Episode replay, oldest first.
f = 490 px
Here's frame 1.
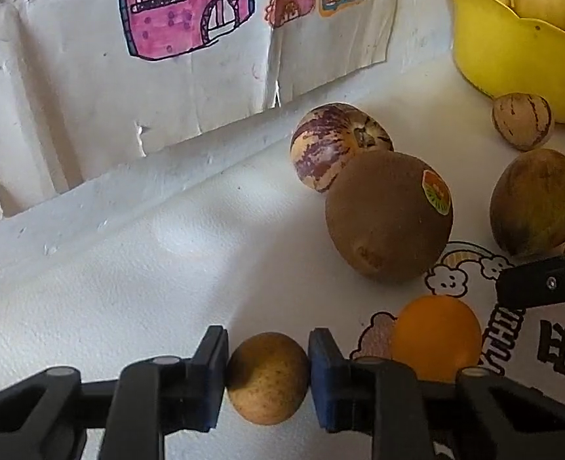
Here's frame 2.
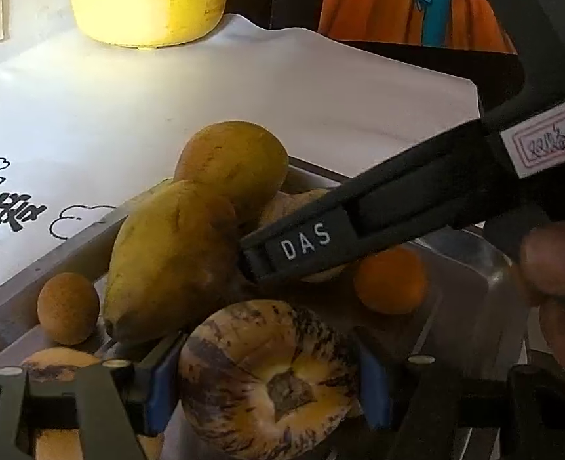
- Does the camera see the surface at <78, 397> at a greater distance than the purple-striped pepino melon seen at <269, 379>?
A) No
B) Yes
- A) No
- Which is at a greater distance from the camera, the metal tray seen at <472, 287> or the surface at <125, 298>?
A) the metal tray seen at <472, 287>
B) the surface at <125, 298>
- A) the metal tray seen at <472, 287>
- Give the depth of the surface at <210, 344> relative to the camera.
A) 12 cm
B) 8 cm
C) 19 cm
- A) 12 cm
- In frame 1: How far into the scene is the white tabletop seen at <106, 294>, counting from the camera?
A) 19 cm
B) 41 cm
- A) 19 cm
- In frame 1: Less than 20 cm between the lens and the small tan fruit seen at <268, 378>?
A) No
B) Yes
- B) Yes
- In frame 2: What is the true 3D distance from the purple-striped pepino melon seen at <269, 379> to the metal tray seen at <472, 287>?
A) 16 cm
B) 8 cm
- A) 16 cm
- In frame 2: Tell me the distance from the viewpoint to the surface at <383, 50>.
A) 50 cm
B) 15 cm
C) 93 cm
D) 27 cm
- C) 93 cm
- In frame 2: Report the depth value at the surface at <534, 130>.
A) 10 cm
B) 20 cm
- A) 10 cm
